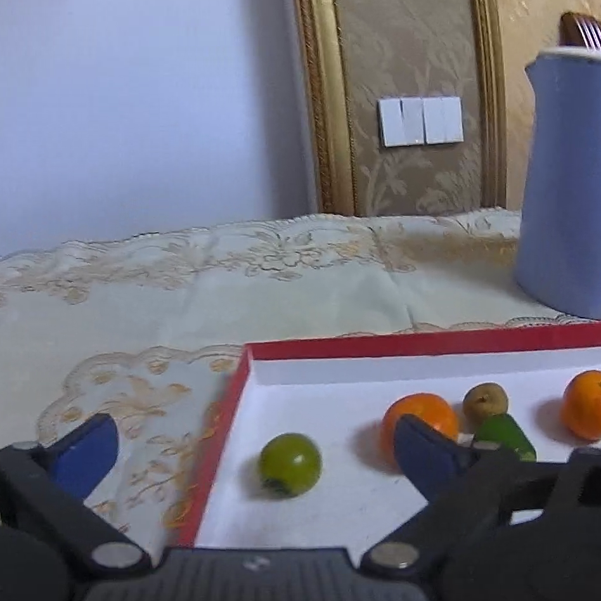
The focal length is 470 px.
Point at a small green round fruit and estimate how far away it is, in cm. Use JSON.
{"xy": [290, 465], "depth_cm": 23.4}
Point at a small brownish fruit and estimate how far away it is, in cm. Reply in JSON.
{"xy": [484, 402], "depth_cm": 25.4}
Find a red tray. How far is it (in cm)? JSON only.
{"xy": [448, 343], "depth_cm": 30.7}
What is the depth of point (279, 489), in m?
0.24
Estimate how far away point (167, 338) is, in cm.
41.9
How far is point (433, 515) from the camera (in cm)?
7.0
